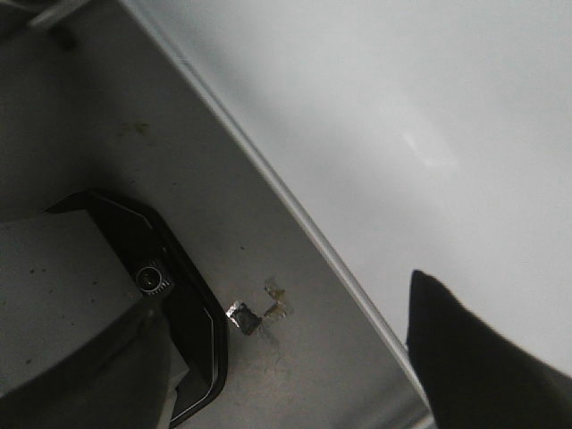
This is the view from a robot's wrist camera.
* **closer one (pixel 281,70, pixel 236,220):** Pixel 281,70.
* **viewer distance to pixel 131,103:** 113 cm.
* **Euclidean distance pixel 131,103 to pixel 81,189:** 25 cm.
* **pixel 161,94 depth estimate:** 113 cm.
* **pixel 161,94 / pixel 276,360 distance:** 72 cm.
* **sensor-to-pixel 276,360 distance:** 103 cm.
